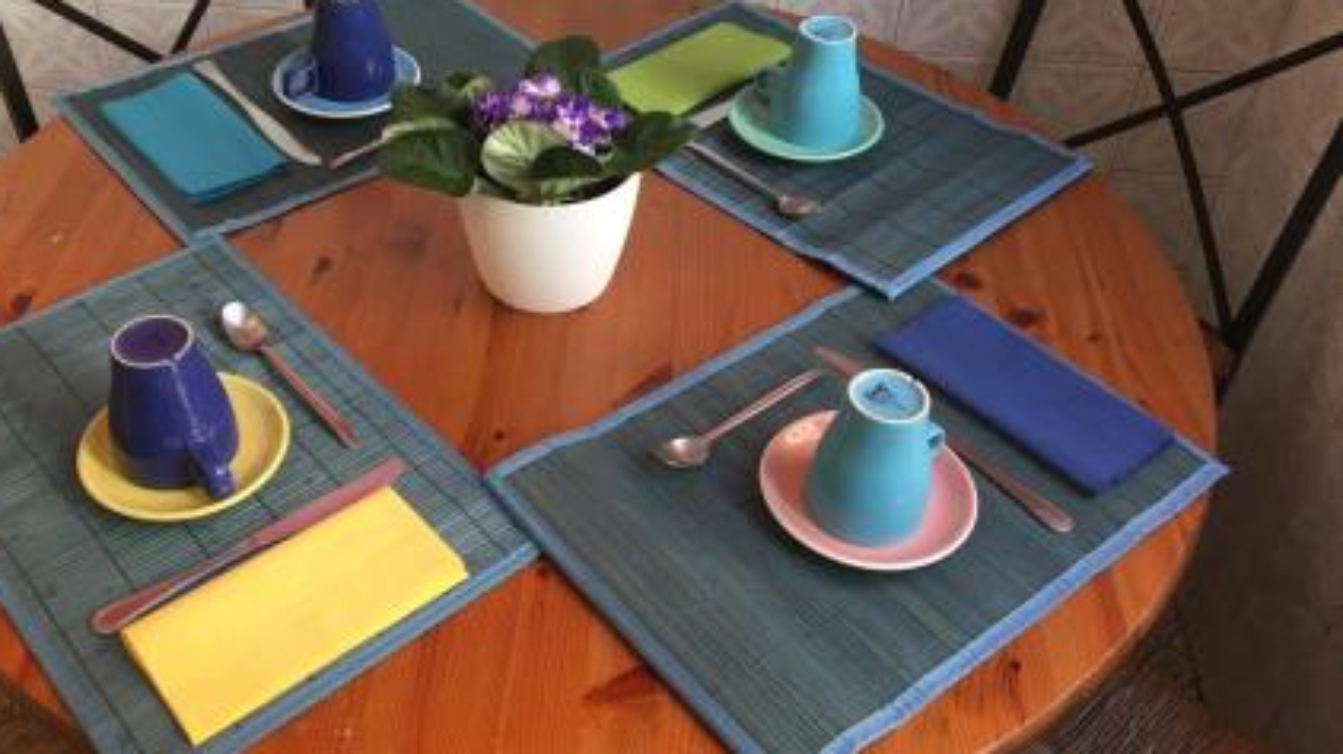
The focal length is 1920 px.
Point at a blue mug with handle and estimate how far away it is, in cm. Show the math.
Pixel: (876, 459)
Endpoints: (854, 542), (899, 370)
Size in pixels = √((899 - 854)² + (542 - 370)²) = 178 px
Physical size ≈ 10.7 cm
Distance from the camera = focal length × physical size / size in pixels = 1920 × 10.7 / 178 = 115.4 cm
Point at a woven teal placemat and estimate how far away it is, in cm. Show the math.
Pixel: (784, 599)
Endpoints: (536, 536), (1223, 472)
Size in pixels = √((1223 - 536)² + (536 - 472)²) = 690 px
Physical size ≈ 42.2 cm
Distance from the camera = focal length × physical size / size in pixels = 1920 × 42.2 / 690 = 117.4 cm
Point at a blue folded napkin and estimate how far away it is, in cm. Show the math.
Pixel: (1026, 392)
Endpoints: (908, 322), (1144, 462)
Size in pixels = √((1144 - 908)² + (462 - 322)²) = 274 px
Physical size ≈ 18.5 cm
Distance from the camera = focal length × physical size / size in pixels = 1920 × 18.5 / 274 = 129.6 cm
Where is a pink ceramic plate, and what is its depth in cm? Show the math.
Pixel: (829, 545)
Endpoints: (759, 472), (969, 532)
Size in pixels = √((969 - 759)² + (532 - 472)²) = 218 px
Physical size ≈ 13.9 cm
Distance from the camera = focal length × physical size / size in pixels = 1920 × 13.9 / 218 = 122.4 cm
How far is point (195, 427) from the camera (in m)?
1.21
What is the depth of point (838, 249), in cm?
143.9
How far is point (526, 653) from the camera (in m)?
1.15
